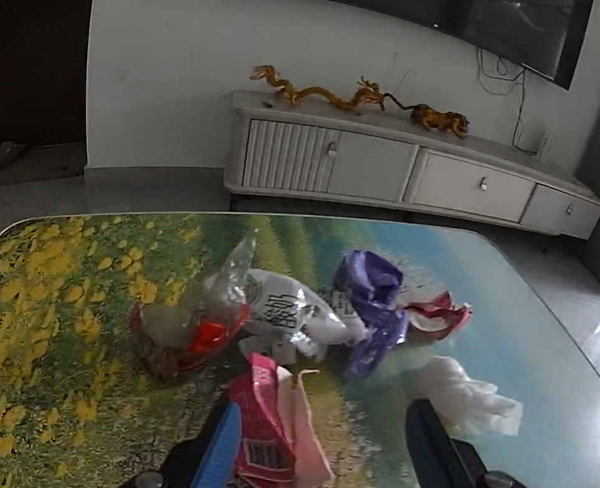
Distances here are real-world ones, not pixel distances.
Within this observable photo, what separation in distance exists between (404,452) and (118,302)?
227 millimetres

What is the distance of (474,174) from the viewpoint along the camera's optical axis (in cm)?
136.8

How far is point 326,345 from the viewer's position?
0.23 metres

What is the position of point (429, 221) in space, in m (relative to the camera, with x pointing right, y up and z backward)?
(0.564, 0.108, -1.606)

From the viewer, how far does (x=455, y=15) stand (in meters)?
1.23

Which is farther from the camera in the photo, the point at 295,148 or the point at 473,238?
the point at 295,148

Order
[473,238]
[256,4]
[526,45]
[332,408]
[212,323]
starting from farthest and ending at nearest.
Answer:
[526,45] > [256,4] > [473,238] > [332,408] > [212,323]

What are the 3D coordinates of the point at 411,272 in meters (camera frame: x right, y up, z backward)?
(0.108, -0.027, -0.360)

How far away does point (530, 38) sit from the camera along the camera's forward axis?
1.29 metres

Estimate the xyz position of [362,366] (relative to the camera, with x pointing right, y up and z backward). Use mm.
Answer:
(39, -77, -230)

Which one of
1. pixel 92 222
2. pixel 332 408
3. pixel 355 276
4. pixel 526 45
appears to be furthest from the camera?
pixel 526 45

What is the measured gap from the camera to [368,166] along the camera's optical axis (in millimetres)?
1296

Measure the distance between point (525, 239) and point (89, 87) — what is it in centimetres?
212.7

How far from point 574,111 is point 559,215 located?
629 millimetres

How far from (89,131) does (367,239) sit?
1404 millimetres

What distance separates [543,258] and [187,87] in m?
1.75

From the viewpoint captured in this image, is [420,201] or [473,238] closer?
[473,238]

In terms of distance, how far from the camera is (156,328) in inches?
7.91

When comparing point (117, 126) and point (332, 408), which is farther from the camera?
point (117, 126)

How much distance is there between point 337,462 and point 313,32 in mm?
1405

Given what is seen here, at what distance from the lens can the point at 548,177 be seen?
4.683 feet

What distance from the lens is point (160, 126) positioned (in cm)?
137.3

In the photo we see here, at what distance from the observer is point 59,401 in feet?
0.60
